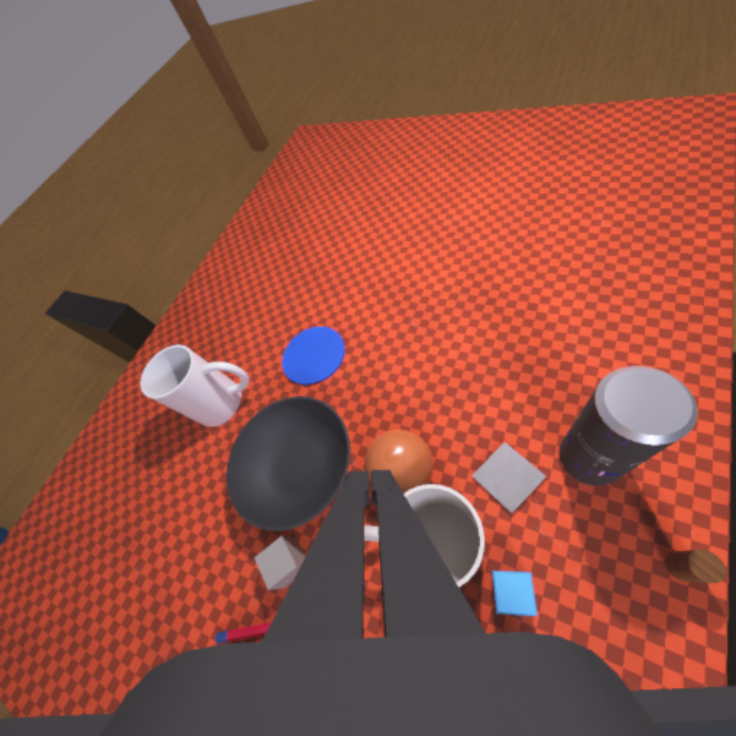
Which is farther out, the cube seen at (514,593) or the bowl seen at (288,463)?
bowl
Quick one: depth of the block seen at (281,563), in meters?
0.323
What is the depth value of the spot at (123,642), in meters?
0.360
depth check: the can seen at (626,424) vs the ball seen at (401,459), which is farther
ball
